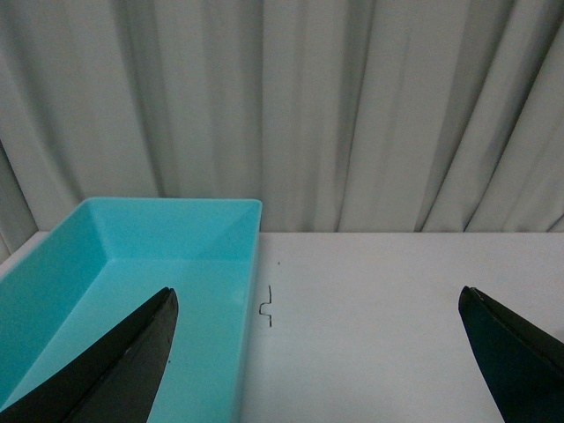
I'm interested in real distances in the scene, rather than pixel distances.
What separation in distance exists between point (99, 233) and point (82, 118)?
0.158m

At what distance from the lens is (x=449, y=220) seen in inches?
22.80

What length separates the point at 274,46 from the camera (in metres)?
0.416

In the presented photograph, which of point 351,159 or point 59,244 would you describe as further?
point 351,159

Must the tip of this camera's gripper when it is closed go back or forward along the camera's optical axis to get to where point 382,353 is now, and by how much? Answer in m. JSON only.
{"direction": "forward", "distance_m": 0.289}

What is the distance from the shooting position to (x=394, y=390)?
1.161 feet

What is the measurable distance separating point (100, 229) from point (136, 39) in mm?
257

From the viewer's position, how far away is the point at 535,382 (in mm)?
75

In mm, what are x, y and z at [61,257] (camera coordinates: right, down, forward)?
(-266, 50, 421)

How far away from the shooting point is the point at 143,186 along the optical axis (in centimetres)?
51.1

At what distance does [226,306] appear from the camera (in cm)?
44.3

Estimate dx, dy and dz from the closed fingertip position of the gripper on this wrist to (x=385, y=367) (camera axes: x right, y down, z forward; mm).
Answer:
(103, 141, 274)

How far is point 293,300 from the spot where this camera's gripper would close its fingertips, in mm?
364

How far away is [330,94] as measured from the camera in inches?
17.99

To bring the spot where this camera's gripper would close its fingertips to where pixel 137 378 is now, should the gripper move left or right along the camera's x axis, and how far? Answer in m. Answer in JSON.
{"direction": "left", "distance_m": 0.041}

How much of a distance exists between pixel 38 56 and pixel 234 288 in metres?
0.379

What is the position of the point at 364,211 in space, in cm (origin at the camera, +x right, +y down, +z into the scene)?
(13.2, -0.7, 56.1)

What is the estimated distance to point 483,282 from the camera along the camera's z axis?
493 mm

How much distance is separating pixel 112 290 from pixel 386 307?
0.360m

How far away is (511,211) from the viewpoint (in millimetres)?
567

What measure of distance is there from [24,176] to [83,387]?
57.9 cm

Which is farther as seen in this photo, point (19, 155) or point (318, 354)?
point (19, 155)

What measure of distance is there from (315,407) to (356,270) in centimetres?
21.5

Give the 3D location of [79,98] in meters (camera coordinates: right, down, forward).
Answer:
(-0.263, -0.154, 0.455)
